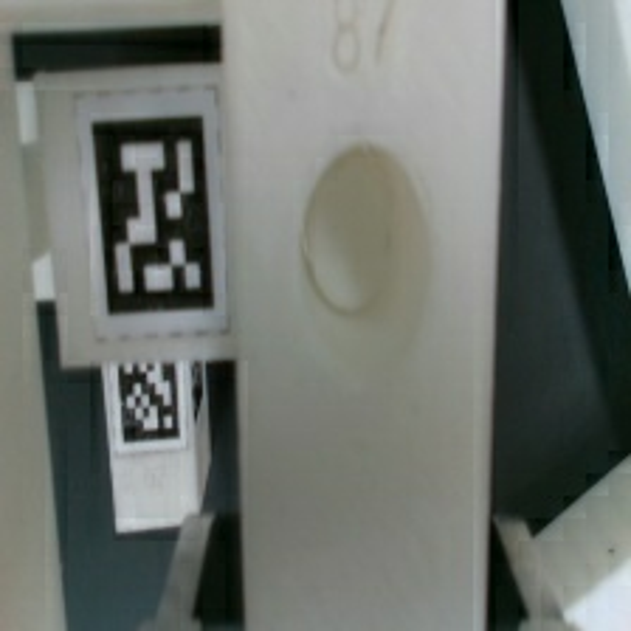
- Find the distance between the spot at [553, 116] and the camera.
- Around 177 mm.
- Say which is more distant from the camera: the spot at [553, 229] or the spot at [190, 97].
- The spot at [553, 229].
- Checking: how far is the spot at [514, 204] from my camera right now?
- Around 182 mm.
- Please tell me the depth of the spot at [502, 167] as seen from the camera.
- Around 180 mm.
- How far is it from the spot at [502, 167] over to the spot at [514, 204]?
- Around 10 mm.
